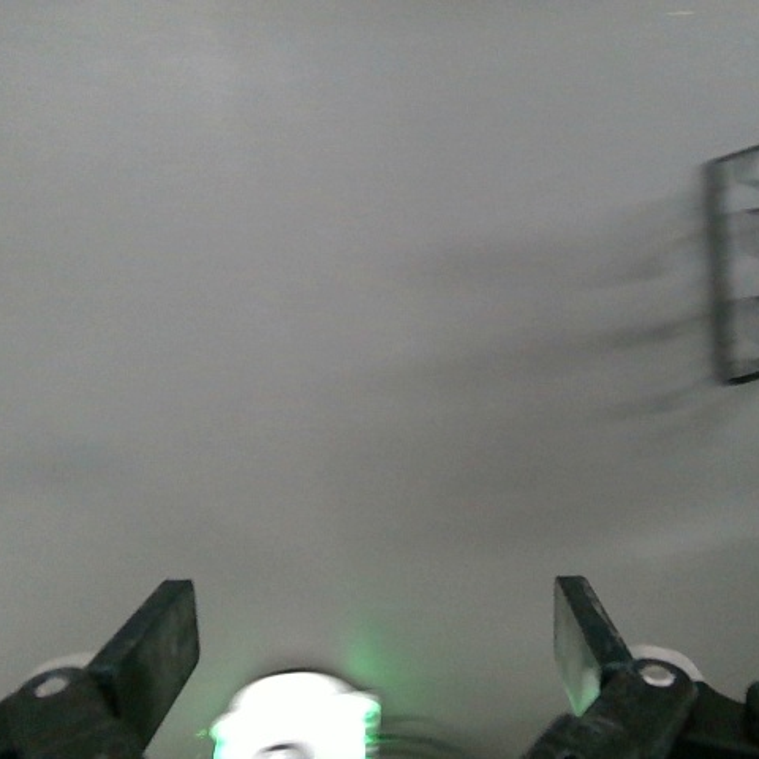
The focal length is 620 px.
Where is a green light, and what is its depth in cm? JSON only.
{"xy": [294, 720], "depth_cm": 69.4}
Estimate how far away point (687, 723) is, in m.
0.096
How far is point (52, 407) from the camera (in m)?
0.574
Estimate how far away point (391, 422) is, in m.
0.612
